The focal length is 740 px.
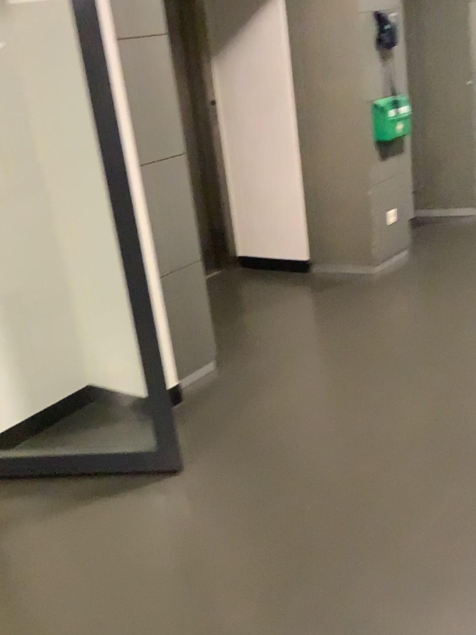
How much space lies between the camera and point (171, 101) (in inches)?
134

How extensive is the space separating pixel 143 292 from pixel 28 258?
0.79 m

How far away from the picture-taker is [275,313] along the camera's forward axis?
442 centimetres

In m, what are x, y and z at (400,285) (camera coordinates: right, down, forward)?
(0.99, -0.19, 4.57)

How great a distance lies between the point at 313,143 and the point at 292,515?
307cm

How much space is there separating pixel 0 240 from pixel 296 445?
151 centimetres

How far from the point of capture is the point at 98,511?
2.65 m

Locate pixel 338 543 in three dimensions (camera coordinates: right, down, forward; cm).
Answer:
(31, 70, 230)

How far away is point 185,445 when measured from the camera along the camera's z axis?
3.02 m

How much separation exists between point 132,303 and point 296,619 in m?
1.28

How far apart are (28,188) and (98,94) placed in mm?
768

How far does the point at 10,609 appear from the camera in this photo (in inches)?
86.6

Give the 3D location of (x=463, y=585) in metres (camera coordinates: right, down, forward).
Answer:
(0.62, 0.74, 2.05)

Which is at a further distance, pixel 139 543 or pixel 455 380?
pixel 455 380

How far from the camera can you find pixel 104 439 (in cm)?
320

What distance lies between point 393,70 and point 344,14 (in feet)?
1.49

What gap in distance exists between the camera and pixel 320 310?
14.4ft

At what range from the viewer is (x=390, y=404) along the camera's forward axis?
3.12 m

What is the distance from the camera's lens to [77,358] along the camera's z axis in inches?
137
